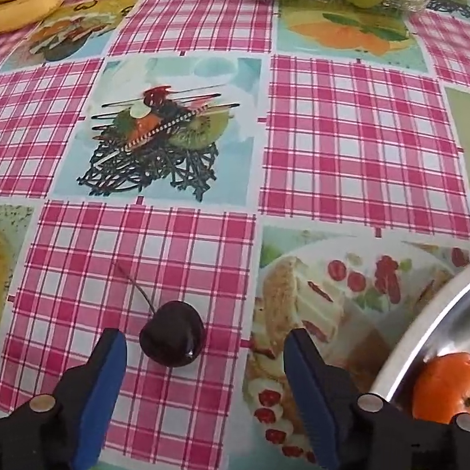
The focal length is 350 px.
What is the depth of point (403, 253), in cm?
15.2
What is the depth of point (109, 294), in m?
0.167
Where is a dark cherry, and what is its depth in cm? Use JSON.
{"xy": [173, 337], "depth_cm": 13.6}
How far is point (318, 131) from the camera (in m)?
0.185
